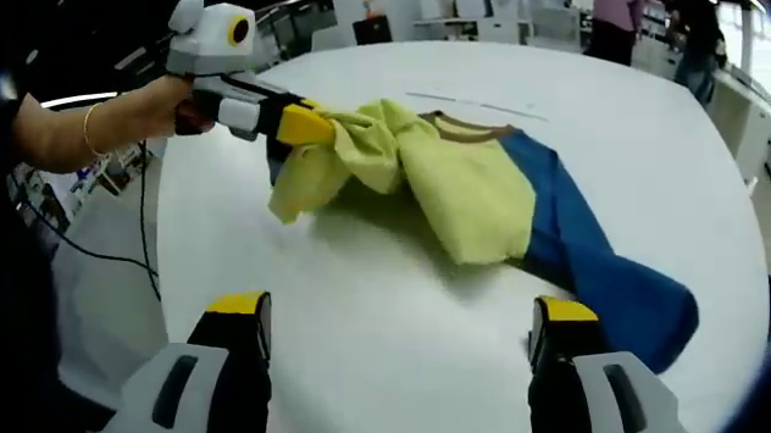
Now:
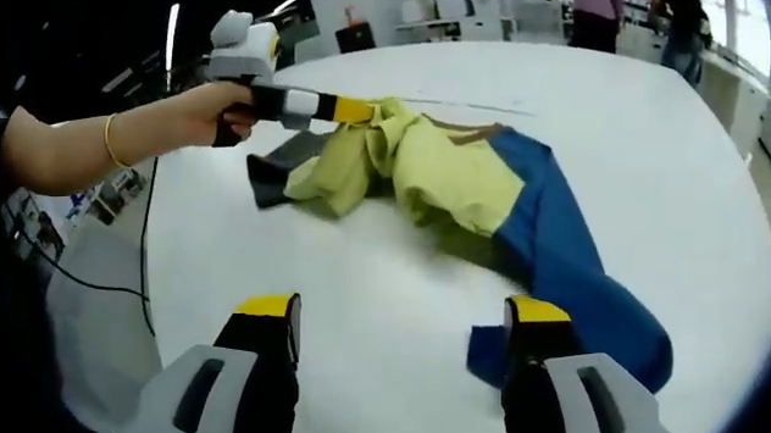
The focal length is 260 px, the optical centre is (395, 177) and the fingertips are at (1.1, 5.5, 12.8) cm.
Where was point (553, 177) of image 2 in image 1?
[561, 180]
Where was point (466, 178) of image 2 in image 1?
[476, 179]
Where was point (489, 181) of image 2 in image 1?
[500, 177]
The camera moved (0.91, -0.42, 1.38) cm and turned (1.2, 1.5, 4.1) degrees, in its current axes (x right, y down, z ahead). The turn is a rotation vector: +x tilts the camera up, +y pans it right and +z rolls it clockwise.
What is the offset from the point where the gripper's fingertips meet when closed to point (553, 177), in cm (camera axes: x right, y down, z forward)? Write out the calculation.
Same point in image 1: (561, 180)
Lens distortion: too large to triangulate
Estimated depth: about 22.3 cm
Right of the camera: about 15.5 cm
Down from the camera: about 0.0 cm
From the fingertips = (right, down, depth) - fingertips = (15.5, 0.0, 22.3) - (1.1, 5.5, 12.8) = (14.4, -5.5, 9.5) cm
Would the fingertips close on that exact spot? no
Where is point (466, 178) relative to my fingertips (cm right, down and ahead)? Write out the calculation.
Same point in image 1: (476, 179)
Lens distortion: small
Corrected for the turn = (476, 179) rotated by (-1.2, -1.5, -4.1) degrees = (469, 179)
Disparity in x = 469 - 466 = 3 px, too small to triangulate
Estimated depth: about 21.6 cm
Right of the camera = (x - centre x) * depth / focal length = (466 - 395) * 21.6 / 260 = 5.9 cm
Down from the camera = (y - centre y) * depth / focal length = (178 - 177) * 21.6 / 260 = 0.1 cm
From the fingertips = (right, down, depth) - fingertips = (5.9, 0.1, 21.6) - (1.1, 5.5, 12.8) = (4.8, -5.4, 8.8) cm
Would the fingertips close on that exact spot? no
